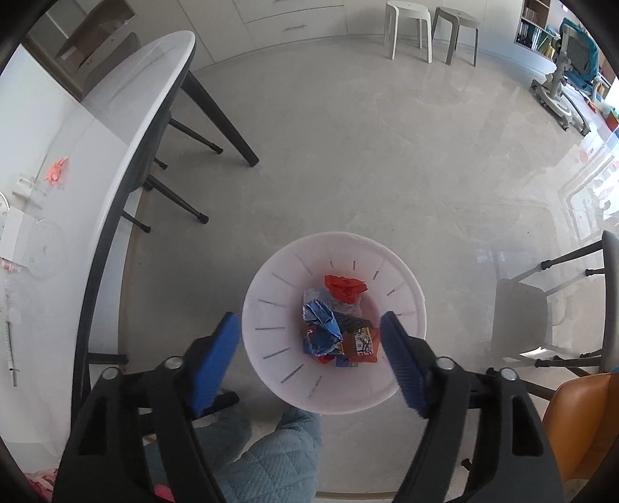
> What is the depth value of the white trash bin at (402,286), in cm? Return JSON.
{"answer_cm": 31.6}
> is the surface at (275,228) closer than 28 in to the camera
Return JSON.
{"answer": false}
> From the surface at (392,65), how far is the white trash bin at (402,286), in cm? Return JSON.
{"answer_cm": 156.0}
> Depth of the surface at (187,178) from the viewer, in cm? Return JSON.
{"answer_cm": 111.7}
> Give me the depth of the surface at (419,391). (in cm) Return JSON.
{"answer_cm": 6.8}
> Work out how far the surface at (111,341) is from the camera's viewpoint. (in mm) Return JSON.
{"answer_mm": 913}
